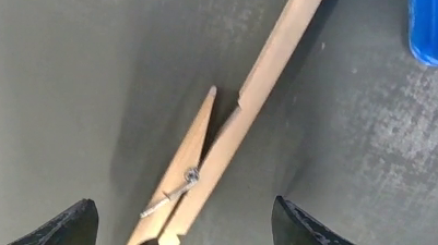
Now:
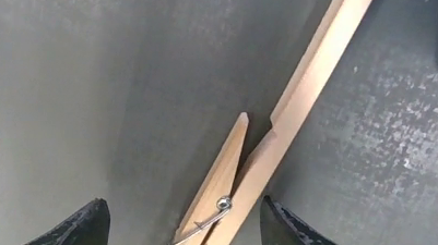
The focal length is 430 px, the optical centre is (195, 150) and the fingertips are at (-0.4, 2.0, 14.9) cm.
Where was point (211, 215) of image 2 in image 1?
[179, 186]
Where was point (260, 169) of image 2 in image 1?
[226, 142]
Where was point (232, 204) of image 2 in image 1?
[199, 175]
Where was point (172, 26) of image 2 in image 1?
[145, 0]
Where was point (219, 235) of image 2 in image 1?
[187, 206]
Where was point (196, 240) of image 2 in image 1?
[165, 209]
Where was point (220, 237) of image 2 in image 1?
[188, 208]
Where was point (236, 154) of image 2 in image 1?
[203, 126]
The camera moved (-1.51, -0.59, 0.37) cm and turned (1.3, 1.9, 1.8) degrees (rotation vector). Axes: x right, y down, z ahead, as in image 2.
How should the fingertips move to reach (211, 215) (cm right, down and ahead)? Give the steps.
Same point in image 1: (179, 186)
Lens distortion: small
Without the rotation = (179, 186) rotated by (-1.3, -1.9, -1.8) degrees = (166, 197)
Disparity in x = 166 - 211 = -45 px
Pixels from centre = 166 - 195 = -29 px
Depth = (focal length · move right - pixels from centre · move ahead) / disparity = (430 · (-1.51) - (-29) · 0.37) / (-45) = (-649.3 - (-10.73)) / (-45) = -638.57 / (-45) = 14.2 cm
Right of the camera = (x - centre x) · depth / focal length = (211 - 195) · 14.2 / 430 = 0.5 cm
Down from the camera = (y - centre y) · depth / focal length = (215 - 150) · 14.2 / 430 = 2.1 cm
Offset = (right, down, depth) - fingertips = (0.5, 2.1, 14.2) - (-0.4, 2.0, 14.9) = (0.9, 0.1, -0.7) cm
Would closing now pinch that exact spot? yes
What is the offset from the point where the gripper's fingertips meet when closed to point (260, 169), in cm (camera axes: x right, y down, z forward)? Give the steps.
Same point in image 1: (226, 142)
Lens distortion: small
Without the rotation = (226, 142) rotated by (-1.3, -1.9, -1.8) degrees = (212, 151)
Disparity in x = 212 - 260 = -48 px
Pixels from centre = 212 - 195 = 17 px
Depth = (focal length · move right - pixels from centre · move ahead) / disparity = (430 · (-1.51) - 17 · 0.37) / (-48) = (-649.3 - 6.29) / (-48) = -655.59 / (-48) = 13.7 cm
Right of the camera = (x - centre x) · depth / focal length = (260 - 195) · 13.7 / 430 = 2.1 cm
Down from the camera = (y - centre y) · depth / focal length = (169 - 150) · 13.7 / 430 = 0.6 cm
Offset = (right, down, depth) - fingertips = (2.1, 0.6, 13.7) - (-0.4, 2.0, 14.9) = (2.5, -1.4, -1.2) cm
Would closing now pinch that exact spot? no
